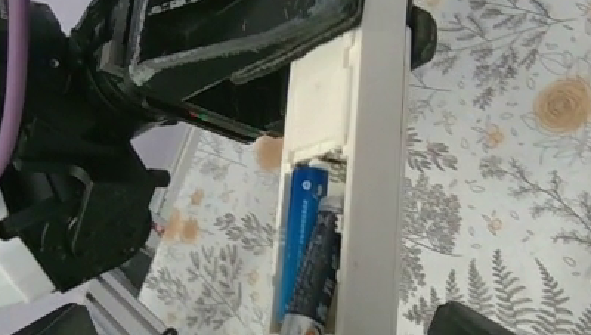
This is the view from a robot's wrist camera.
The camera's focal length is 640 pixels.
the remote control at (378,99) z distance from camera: 7 in
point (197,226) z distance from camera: 27 in
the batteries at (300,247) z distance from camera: 7 in
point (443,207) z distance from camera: 20 in
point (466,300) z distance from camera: 18 in
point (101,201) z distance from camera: 13 in
